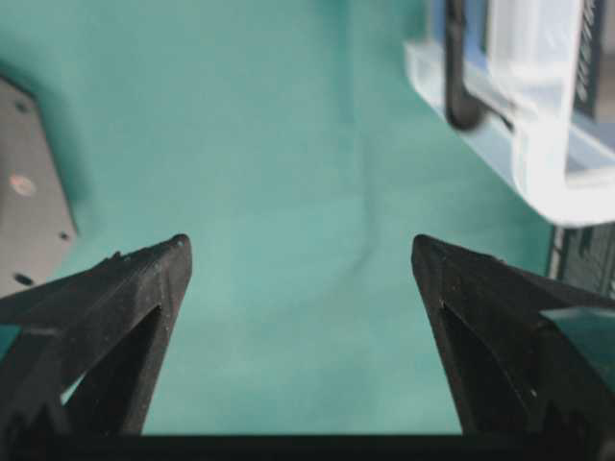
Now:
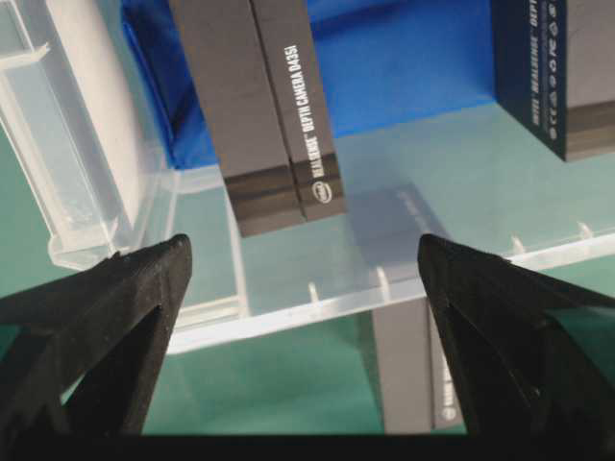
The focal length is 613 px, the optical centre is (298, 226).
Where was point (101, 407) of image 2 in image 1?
on the gripper
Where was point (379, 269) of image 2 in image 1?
out of view
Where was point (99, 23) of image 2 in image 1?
out of view
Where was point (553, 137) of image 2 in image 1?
out of view
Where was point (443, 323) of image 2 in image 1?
on the gripper
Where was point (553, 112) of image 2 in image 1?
out of view
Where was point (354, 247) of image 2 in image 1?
out of view
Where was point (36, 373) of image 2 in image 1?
on the gripper
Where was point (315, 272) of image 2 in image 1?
out of view
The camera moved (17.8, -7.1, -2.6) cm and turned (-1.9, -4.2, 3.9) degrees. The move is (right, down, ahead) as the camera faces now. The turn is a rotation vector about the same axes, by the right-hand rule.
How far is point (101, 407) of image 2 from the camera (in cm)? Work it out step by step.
Match in image 1: it moves with the camera, so can't triangulate
Depth by eye ≈ 12.7 cm
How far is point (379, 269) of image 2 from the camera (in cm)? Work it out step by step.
Match in image 1: out of view, so can't triangulate
Depth by eye ≈ 26.8 cm
